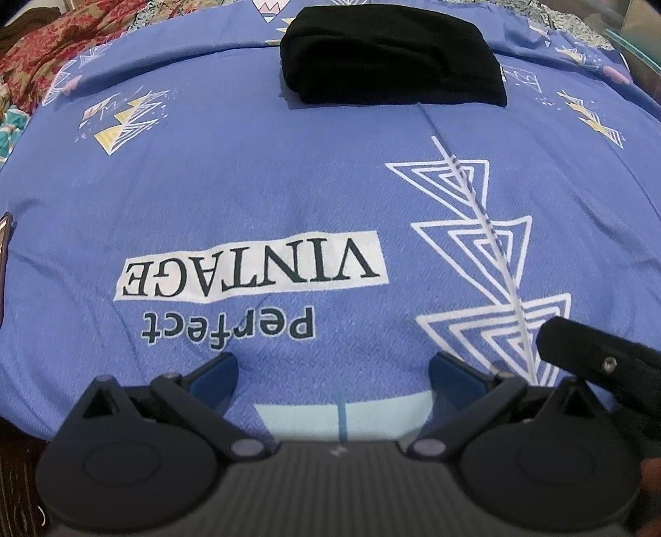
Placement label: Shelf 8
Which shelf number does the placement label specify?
Shelf 8

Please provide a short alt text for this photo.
A gripper faces a folded black cloth lying on a blue printed sheet.

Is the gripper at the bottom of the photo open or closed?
The gripper is open.

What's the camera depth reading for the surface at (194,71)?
approximately 32 centimeters

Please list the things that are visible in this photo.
The photo shows a folded black cloth, a blue sheet with printed lettering and triangles, a red patterned fabric, and a dark gripper.

